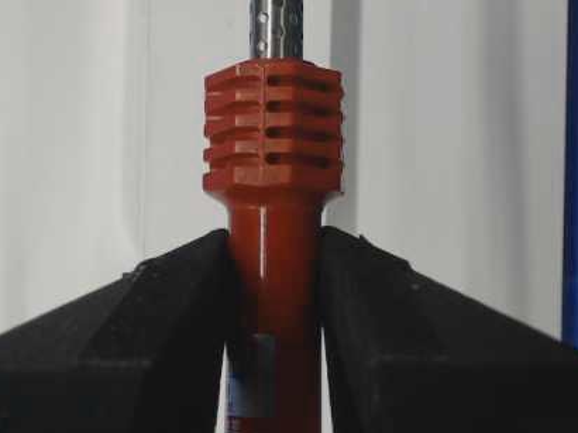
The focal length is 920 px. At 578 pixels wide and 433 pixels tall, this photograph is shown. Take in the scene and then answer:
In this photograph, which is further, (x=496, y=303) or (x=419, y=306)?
(x=496, y=303)

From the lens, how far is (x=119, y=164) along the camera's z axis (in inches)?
11.40

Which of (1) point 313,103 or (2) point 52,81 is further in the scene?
(2) point 52,81

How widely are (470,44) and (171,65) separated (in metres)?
0.098

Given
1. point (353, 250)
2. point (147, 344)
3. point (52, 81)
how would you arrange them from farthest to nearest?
point (52, 81), point (353, 250), point (147, 344)

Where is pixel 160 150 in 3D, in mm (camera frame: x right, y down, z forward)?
(-41, -21, 290)

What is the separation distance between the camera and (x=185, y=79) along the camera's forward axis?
0.944 feet

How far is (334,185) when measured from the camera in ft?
0.500

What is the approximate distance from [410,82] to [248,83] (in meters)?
0.158

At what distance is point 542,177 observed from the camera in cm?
30.9

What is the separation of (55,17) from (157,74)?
0.036m

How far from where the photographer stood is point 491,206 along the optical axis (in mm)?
308

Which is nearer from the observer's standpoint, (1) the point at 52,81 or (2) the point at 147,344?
(2) the point at 147,344

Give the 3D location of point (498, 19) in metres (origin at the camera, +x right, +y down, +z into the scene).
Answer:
(0.069, -0.065, 0.302)

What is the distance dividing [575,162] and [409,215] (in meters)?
0.060

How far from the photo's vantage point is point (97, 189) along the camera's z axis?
0.289 m

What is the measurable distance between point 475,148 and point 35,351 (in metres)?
0.238

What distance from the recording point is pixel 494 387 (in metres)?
0.079

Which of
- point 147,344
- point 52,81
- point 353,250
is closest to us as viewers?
point 147,344

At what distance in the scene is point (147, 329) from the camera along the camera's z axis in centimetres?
9.4

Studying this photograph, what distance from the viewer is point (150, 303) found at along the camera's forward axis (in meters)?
0.105

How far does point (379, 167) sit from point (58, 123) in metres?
0.104

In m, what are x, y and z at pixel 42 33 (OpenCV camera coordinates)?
(-0.076, -0.057, 0.283)
